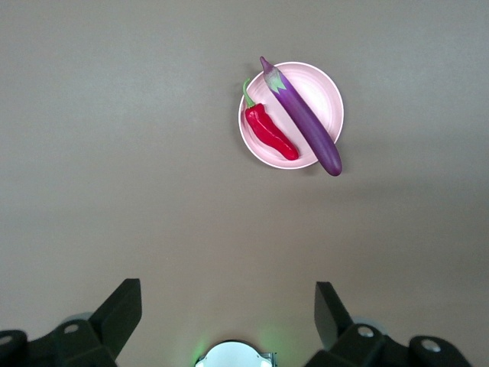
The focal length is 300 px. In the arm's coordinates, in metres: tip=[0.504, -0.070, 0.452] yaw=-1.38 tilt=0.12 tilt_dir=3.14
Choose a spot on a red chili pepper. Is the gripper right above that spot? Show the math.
Red chili pepper: pixel (263, 128)
Where the gripper would land: (246, 171)
Error right in the picture ≈ 0.035 m
Error up in the picture ≈ 0.088 m
Picture right, in the arm's axes = (cos(yaw), sin(yaw)) = (cos(-1.38), sin(-1.38)) = (0.190, -0.982)
Picture up, in the arm's axes = (-sin(yaw), cos(yaw)) = (0.982, 0.190)
Move = error right · picture right + error up · picture up = 0.035 · (0.190, -0.982) + 0.088 · (0.982, 0.190) = (0.093, -0.018) m
Goal = tip + move = (0.504, -0.070) + (0.093, -0.018) = (0.597, -0.088) m
Distance to move = √(0.093² + (-0.018)²) = 0.095 m
Lined up (within 0.02 m)? 0.095 ≥ 0.02, so no
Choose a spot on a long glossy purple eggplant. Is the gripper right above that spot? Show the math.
Long glossy purple eggplant: pixel (301, 114)
Where the gripper would land: (246, 171)
Error right in the picture ≈ 0.100 m
Error up in the picture ≈ 0.110 m
Picture right, in the arm's axes = (cos(yaw), sin(yaw)) = (cos(-1.38), sin(-1.38)) = (0.190, -0.982)
Picture up, in the arm's axes = (-sin(yaw), cos(yaw)) = (0.982, 0.190)
Move = error right · picture right + error up · picture up = 0.100 · (0.190, -0.982) + 0.110 · (0.982, 0.190) = (0.127, -0.077) m
Goal = tip + move = (0.504, -0.070) + (0.127, -0.077) = (0.631, -0.147) m
Distance to move = √(0.127² + (-0.077)²) = 0.149 m
Lined up (within 0.02 m)? 0.149 ≥ 0.02, so no
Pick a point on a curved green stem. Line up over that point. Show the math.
Curved green stem: pixel (250, 103)
Where the gripper would land: (246, 171)
Error right in the picture ≈ 0.010 m
Error up in the picture ≈ 0.132 m
Picture right, in the arm's axes = (cos(yaw), sin(yaw)) = (cos(-1.38), sin(-1.38)) = (0.190, -0.982)
Picture up, in the arm's axes = (-sin(yaw), cos(yaw)) = (0.982, 0.190)
Move = error right · picture right + error up · picture up = 0.010 · (0.190, -0.982) + 0.132 · (0.982, 0.190) = (0.132, 0.015) m
Goal = tip + move = (0.504, -0.070) + (0.132, 0.015) = (0.636, -0.055) m
Distance to move = √(0.132² + 0.015²) = 0.133 m
Lined up to begin with (within 0.02 m)? 0.133 ≥ 0.02, so no
